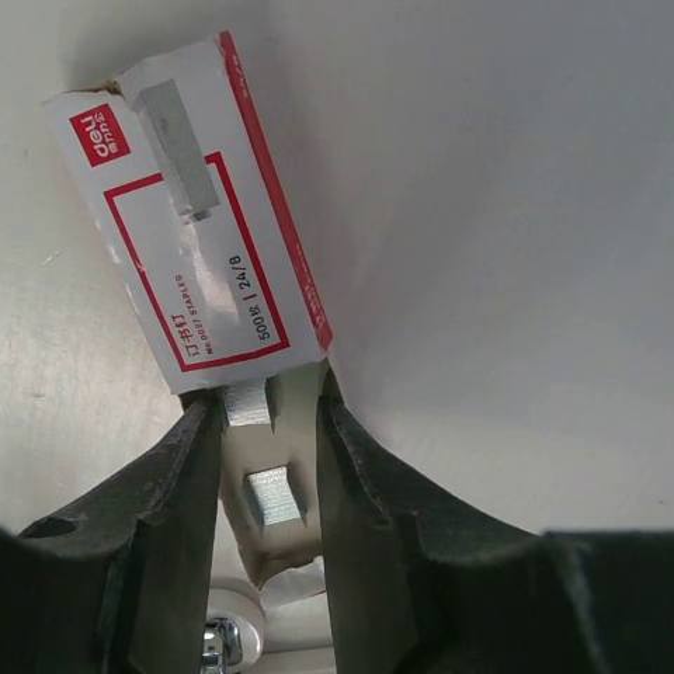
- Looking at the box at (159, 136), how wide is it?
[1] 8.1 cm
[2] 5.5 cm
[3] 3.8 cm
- 3
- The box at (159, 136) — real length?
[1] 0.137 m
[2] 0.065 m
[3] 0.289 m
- 2
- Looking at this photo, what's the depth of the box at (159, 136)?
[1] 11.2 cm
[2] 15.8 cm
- 1
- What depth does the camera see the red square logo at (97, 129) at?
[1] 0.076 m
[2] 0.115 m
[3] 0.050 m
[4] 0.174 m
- 2
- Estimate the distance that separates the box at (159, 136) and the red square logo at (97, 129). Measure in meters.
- 0.013 m
